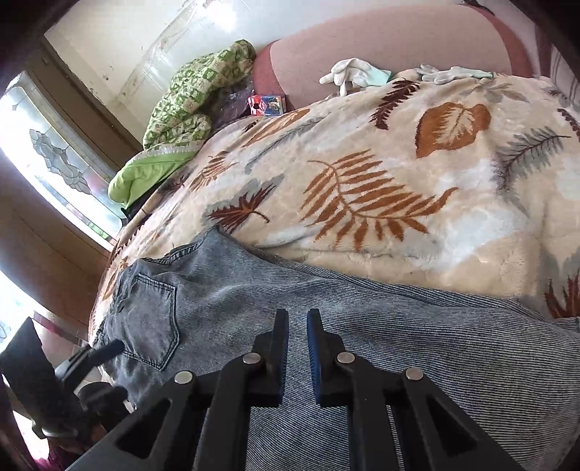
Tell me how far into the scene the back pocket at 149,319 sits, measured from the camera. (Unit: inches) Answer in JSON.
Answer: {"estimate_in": 7.9}
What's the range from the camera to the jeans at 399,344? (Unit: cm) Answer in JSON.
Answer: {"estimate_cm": 10.4}
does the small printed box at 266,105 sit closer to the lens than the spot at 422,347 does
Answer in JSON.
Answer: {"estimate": false}
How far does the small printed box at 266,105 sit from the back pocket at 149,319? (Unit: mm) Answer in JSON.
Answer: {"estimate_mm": 563}
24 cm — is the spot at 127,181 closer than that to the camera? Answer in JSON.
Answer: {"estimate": false}
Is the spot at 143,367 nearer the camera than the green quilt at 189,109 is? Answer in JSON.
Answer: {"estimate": true}
